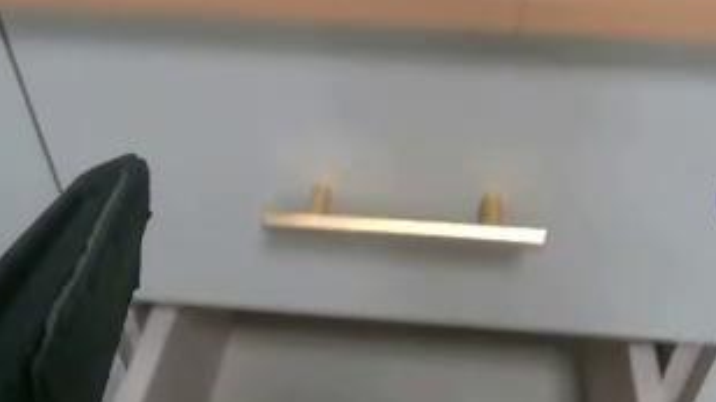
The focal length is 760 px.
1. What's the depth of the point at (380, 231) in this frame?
0.388 m
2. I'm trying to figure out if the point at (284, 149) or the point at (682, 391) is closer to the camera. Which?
The point at (284, 149)
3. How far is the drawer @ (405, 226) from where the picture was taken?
0.387 m
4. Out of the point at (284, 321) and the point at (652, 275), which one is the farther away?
The point at (284, 321)
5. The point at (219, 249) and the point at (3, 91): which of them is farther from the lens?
The point at (219, 249)
